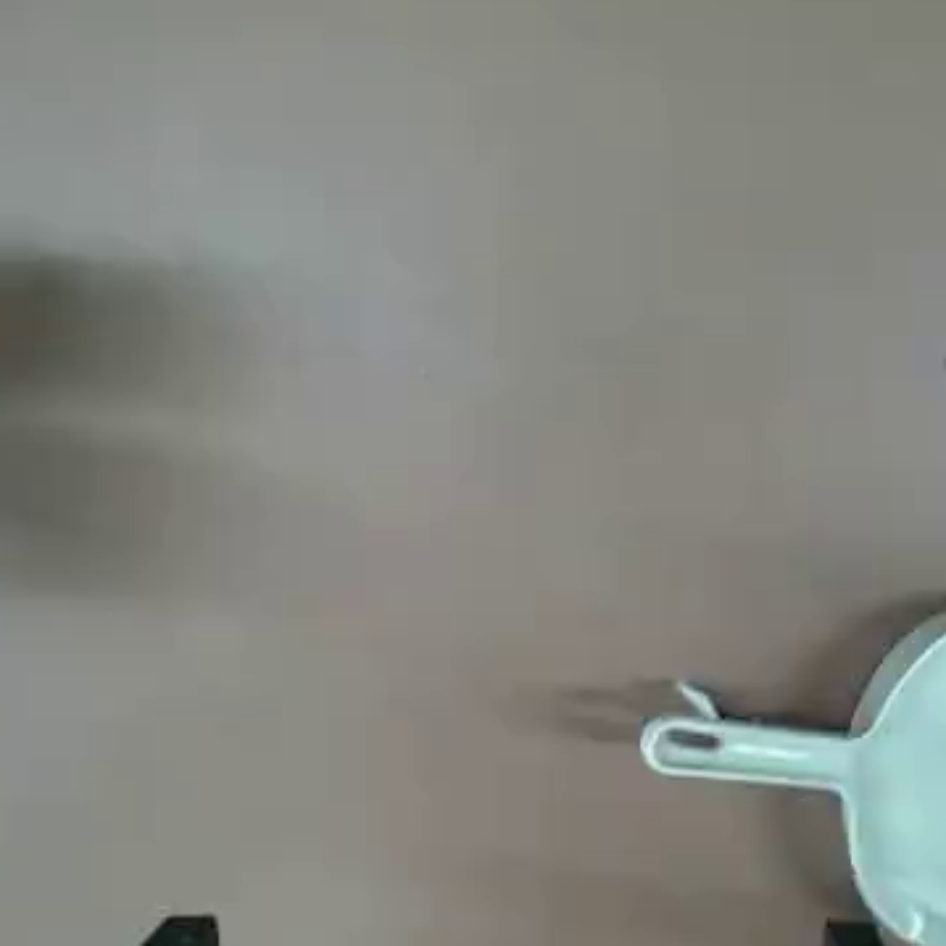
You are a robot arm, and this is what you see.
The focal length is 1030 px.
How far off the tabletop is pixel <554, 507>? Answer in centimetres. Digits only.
0.0

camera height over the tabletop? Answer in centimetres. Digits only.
60.3

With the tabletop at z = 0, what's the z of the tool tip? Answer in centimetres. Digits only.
46.0

